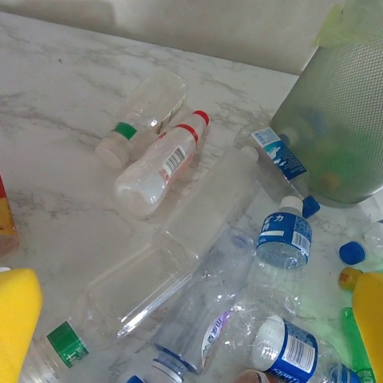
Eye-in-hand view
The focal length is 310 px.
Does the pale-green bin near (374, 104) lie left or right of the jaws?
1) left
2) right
2)
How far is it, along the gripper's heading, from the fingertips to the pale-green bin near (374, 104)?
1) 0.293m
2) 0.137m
1)
